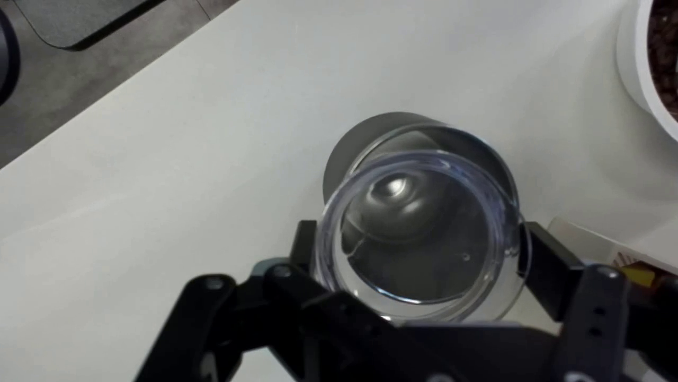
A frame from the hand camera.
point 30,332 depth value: 281 mm
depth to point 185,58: 251 mm
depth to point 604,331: 85 mm
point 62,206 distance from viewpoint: 265 mm
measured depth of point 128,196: 266 mm
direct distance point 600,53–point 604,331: 246 mm
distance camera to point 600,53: 262 mm
